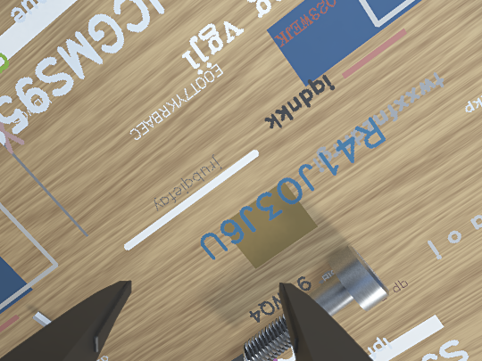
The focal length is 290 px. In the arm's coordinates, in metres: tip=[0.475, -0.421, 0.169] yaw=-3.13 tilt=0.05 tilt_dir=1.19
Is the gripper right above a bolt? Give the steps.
Bolt: pixel (328, 298)
Where the gripper would land: (218, 216)
Gap right in the image ≈ 0.075 m
Gap up in the image ≈ -0.044 m
Image right, in the arm's axes = (cos(yaw), sin(yaw)) = (cos(-3.13), sin(-3.13)) = (-1.000, -0.012)
Image up, in the arm's axes = (-sin(yaw), cos(yaw)) = (0.012, -1.000)
Move = gap right × image right + gap up × image up = 0.075 × (-1.000, -0.012) + (-0.044) × (0.012, -1.000) = (-0.076, 0.043) m
New position = tip + move = (0.475, -0.421) + (-0.076, 0.043) = (0.399, -0.378) m
Distance to move = √((-0.076)² + 0.043²) = 0.087 m
Lined up (within 0.02 m)? 0.087 ≥ 0.02, so no
